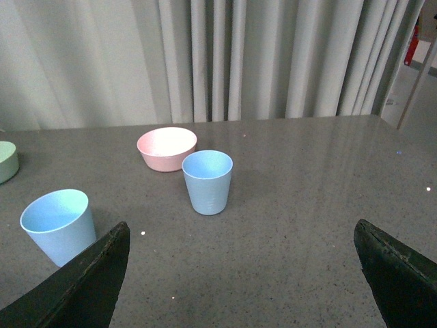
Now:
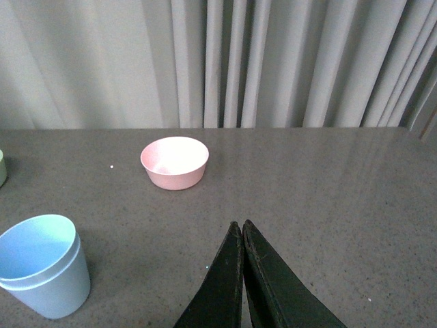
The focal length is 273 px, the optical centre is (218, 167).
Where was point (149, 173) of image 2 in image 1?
[145, 157]
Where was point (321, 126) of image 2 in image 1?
[300, 116]
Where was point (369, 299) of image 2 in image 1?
[333, 245]
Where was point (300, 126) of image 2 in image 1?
[282, 117]
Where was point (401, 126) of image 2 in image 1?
[373, 113]
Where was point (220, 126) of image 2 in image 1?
[209, 120]
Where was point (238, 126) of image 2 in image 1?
[225, 120]
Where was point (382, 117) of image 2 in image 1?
[355, 106]
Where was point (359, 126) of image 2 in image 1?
[335, 115]
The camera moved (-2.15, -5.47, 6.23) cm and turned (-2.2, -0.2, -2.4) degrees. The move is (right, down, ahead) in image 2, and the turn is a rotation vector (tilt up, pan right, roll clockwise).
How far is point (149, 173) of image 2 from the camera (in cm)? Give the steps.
Match in image 1: (145, 157)
Lens distortion: small
Corrected for the turn = (145, 157) rotated by (2.2, 0.2, 2.4) degrees = (147, 143)
Parallax in y = 143 − 173 = -30 px
Pixels from centre = 143 − 167 = -24 px
Depth = (focal length × move down − pixels from centre × move ahead) / parallax = (273 × (-5.47) − (-24) × 6.23) / (-30) = (-1493.31 − (-149.52)) / (-30) = -1343.79 / (-30) = 44.8 cm
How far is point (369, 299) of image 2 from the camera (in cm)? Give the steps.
Match in image 1: (333, 245)
Lens distortion: small
Corrected for the turn = (333, 245) rotated by (2.2, 0.2, 2.4) degrees = (330, 239)
Parallax in y = 239 − 299 = -60 px
Pixels from centre = 239 − 167 = 72 px
Depth = (focal length × move down − pixels from centre × move ahead) / parallax = (273 × (-5.47) − 72 × 6.23) / (-60) = (-1493.31 − 448.56) / (-60) = -1941.87 / (-60) = 32.4 cm
